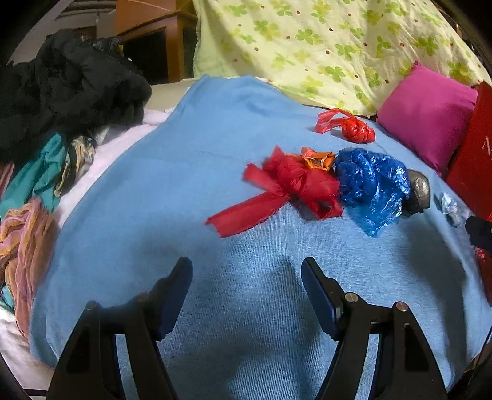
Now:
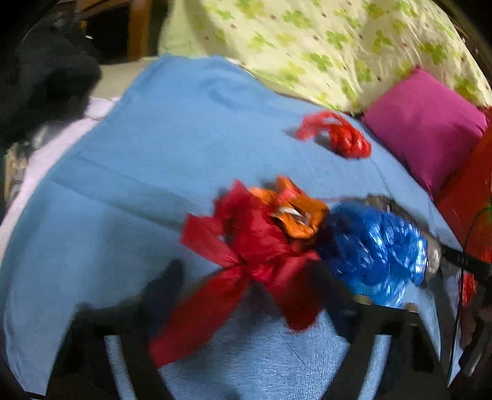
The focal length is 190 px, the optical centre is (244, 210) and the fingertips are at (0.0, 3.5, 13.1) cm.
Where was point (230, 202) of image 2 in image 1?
[272, 159]
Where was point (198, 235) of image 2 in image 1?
[254, 173]
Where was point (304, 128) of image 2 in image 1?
[320, 123]
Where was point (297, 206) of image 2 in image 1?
[314, 157]
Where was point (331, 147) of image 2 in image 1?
[343, 136]
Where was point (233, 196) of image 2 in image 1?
[274, 156]
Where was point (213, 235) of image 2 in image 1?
[264, 175]
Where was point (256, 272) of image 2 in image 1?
[293, 184]
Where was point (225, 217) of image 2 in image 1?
[271, 165]
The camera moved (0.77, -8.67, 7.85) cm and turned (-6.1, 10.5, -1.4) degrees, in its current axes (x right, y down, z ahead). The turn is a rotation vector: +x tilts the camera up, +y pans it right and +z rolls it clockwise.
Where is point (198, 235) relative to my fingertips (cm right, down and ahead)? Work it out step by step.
In image 1: (254, 173)
Lens distortion: small
With the camera's turn undone = (254, 173) rotated by (6.1, -10.5, 1.4) degrees = (220, 151)
Disparity in y = 151 − 235 = -84 px
Pixels from centre = 151 − 210 = -59 px
Depth = (focal length × move down − pixels from centre × move ahead) / disparity = (190 × (-8.67) − (-59) × 7.85) / (-84) = (-1647.3 − (-463.15)) / (-84) = -1184.15 / (-84) = 14.1 cm
Right of the camera ≈ -3.6 cm
Down from the camera ≈ 1.9 cm
Offset = (right, down, depth) − fingertips = (-3.6, 1.9, 14.1) − (0.0, 3.5, 13.1) = (-3.6, -1.6, 1.0) cm
Between the fingers? no
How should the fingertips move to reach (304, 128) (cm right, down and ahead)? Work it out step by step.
In image 1: (320, 123)
Lens distortion: too large to triangulate
Depth ≈ 25.6 cm
Right of the camera ≈ 9.0 cm
Down from the camera ≈ -12.4 cm
Offset = (right, down, depth) − fingertips = (9.0, -12.4, 25.6) − (0.0, 3.5, 13.1) = (9.0, -15.9, 12.5) cm
Between the fingers? no
